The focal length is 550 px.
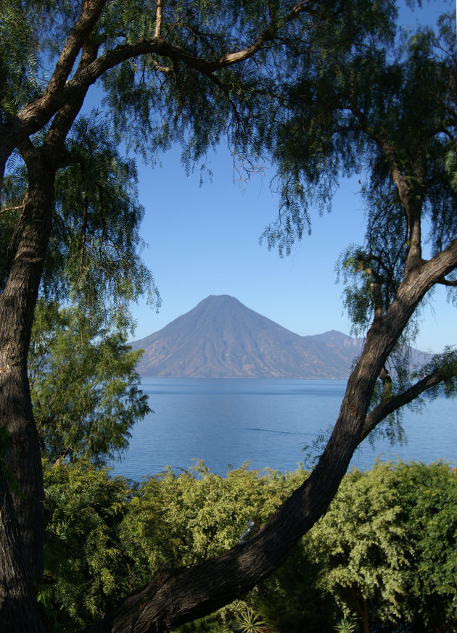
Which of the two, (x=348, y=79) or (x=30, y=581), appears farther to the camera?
(x=348, y=79)

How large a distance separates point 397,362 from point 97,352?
2.39 meters

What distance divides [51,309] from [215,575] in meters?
3.13

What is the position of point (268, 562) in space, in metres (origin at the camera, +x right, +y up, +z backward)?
(0.18, -1.15, -2.57)

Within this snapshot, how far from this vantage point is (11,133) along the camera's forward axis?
2.67 metres

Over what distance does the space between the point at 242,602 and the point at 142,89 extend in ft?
21.1

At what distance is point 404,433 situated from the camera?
421 cm

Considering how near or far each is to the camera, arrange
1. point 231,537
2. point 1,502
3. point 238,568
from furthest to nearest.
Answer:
1. point 231,537
2. point 238,568
3. point 1,502

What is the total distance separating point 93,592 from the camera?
7.89 meters

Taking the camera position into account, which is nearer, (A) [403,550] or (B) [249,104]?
(B) [249,104]

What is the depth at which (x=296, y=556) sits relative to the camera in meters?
5.48

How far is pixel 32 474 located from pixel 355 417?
64.5 inches

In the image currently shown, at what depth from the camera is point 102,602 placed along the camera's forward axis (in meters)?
8.00

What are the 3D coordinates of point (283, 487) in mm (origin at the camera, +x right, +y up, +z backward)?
(950, -2971, -9547)

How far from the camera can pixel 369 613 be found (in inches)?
361

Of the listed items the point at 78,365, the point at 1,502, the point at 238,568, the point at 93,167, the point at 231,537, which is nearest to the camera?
the point at 1,502

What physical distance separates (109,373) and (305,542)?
35.2 ft

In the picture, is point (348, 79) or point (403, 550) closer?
point (348, 79)

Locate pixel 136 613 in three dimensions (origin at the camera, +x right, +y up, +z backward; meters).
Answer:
(-0.41, -1.33, -2.45)

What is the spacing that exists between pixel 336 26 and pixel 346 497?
719 cm

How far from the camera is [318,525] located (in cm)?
895

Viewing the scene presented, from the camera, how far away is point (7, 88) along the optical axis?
3.41 meters

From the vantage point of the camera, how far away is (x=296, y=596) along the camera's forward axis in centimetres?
530
